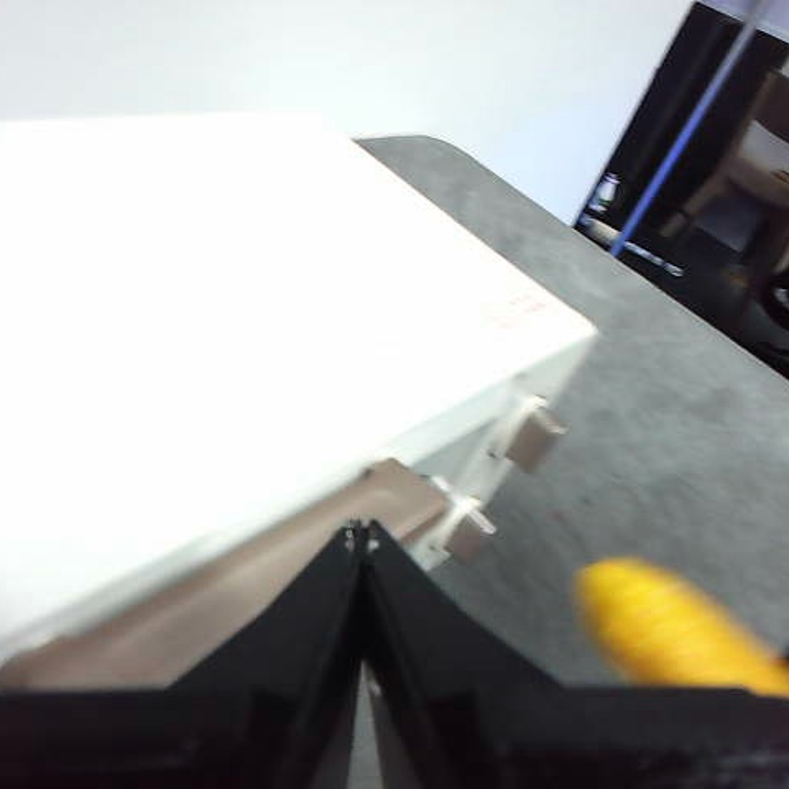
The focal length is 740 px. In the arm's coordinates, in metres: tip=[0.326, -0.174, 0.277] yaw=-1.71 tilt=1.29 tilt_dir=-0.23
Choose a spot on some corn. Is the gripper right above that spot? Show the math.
Corn: pixel (684, 623)
Where the gripper would land: (286, 748)
Gap right in the picture ≈ 0.123 m
Gap up in the picture ≈ 0.061 m
Picture right, in the arm's axes = (cos(yaw), sin(yaw)) = (cos(-1.71), sin(-1.71)) = (-0.139, -0.990)
Picture up, in the arm's axes = (-sin(yaw), cos(yaw)) = (0.990, -0.139)
Move = gap right · picture right + gap up · picture up = 0.123 · (-0.139, -0.990) + 0.061 · (0.990, -0.139) = (0.043, -0.130) m
Target = tip + move = (0.326, -0.174) + (0.043, -0.130) = (0.369, -0.304) m
Distance to move = √(0.043² + (-0.130)²) = 0.137 m
Lined up (within 0.02 m)? 0.137 ≥ 0.02, so no
